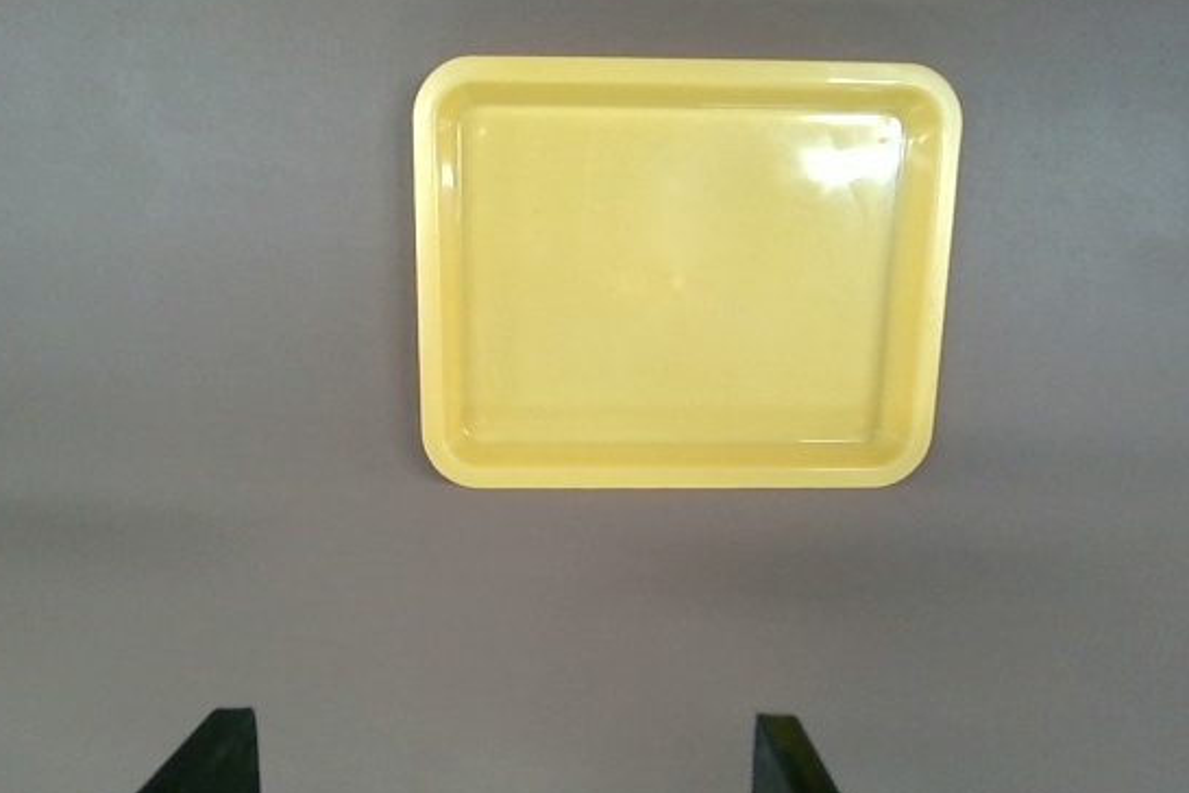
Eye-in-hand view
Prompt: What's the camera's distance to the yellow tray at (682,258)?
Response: Maybe 54.9 centimetres.

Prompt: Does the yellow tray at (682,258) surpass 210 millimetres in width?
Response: Yes.

